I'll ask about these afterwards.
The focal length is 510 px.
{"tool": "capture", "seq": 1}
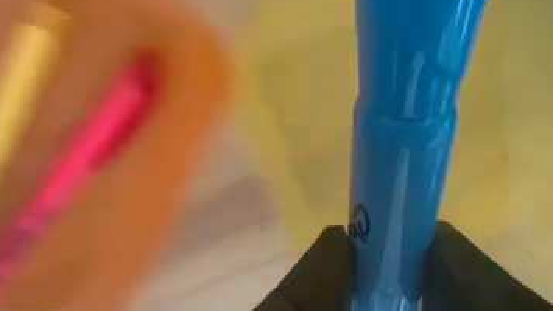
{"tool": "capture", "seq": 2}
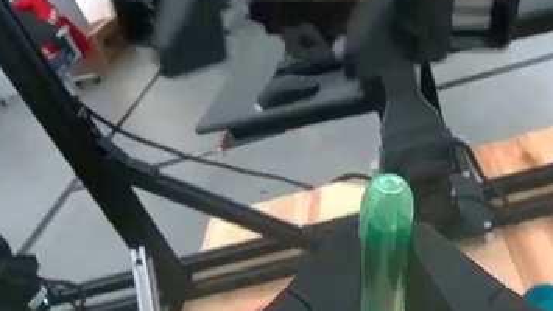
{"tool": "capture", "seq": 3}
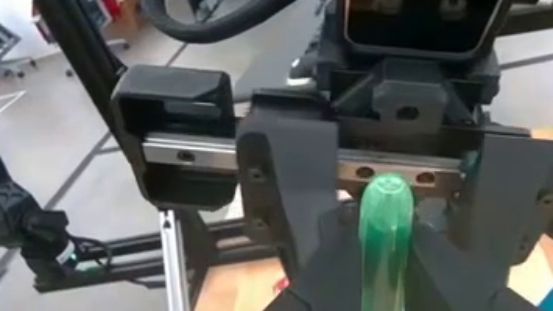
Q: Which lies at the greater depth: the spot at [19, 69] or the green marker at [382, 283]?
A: spot at [19, 69]
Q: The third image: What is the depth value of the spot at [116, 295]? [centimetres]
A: 213.6
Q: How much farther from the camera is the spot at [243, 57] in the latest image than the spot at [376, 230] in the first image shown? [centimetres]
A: 388.2
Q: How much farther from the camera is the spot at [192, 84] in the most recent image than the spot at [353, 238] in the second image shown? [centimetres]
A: 6.7
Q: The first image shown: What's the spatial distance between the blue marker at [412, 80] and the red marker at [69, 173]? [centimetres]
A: 16.3
